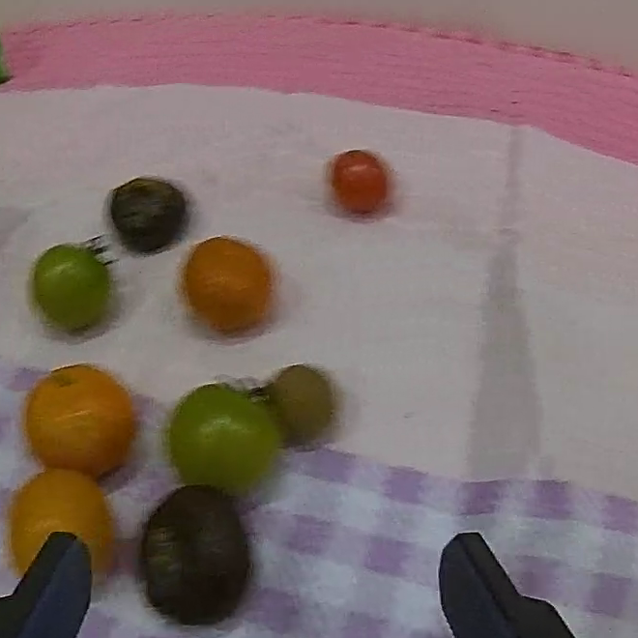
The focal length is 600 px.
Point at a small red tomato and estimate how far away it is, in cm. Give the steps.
Position in the image: (358, 181)
Edge pixels: (329, 182), (390, 182)
Apparent span = 390 - 329 = 61 px
Real span ≈ 2.8 cm
Depth = focal length · real span / apparent span = 600 · 2.8 / 61 = 27.5 cm
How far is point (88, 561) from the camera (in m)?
0.106
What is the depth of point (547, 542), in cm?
16.2
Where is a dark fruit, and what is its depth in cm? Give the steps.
Position in the image: (194, 551)
Edge pixels: (195, 485), (195, 626)
Apparent span = 626 - 485 = 141 px
Real span ≈ 4.0 cm
Depth = focal length · real span / apparent span = 600 · 4.0 / 141 = 17.0 cm
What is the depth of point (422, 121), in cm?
32.7
